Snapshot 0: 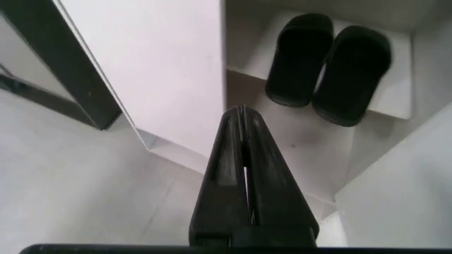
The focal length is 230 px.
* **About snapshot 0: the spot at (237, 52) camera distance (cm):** 37.9
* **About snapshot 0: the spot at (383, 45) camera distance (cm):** 30.3
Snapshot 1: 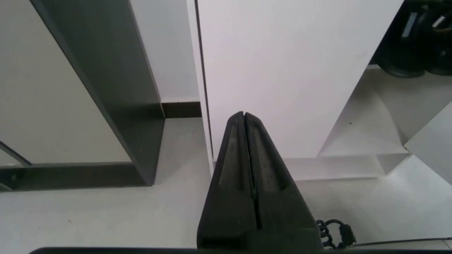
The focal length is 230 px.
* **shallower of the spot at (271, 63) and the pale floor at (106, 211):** spot at (271, 63)
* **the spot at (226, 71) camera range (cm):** 32.4
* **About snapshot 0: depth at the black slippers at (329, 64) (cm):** 31.3
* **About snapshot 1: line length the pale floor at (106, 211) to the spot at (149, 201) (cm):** 10.2
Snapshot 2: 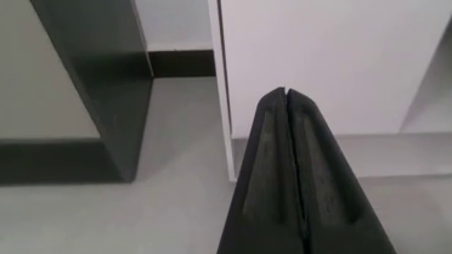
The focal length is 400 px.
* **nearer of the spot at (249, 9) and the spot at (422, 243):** spot at (249, 9)
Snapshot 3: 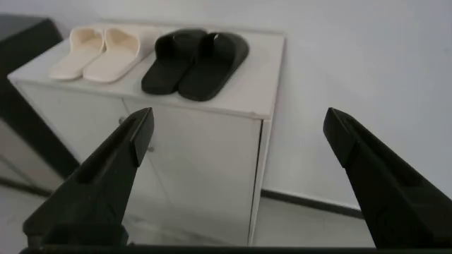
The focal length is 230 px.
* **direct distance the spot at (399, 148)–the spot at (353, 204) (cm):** 36.8
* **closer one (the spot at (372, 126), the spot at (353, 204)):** spot at (372, 126)
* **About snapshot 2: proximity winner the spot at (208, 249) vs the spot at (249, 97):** spot at (249, 97)
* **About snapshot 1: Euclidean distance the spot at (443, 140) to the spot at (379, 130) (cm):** 11.1
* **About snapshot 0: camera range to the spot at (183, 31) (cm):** 23.8
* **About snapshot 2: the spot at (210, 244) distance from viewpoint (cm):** 56.5
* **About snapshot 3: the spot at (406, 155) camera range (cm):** 73.9
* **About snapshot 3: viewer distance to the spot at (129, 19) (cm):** 59.1
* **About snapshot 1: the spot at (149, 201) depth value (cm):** 55.8
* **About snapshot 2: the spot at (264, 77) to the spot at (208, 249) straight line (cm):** 26.4
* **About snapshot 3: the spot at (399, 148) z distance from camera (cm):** 72.9
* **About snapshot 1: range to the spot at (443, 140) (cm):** 40.2
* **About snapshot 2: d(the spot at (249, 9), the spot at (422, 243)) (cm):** 41.3
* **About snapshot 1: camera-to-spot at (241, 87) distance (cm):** 34.8
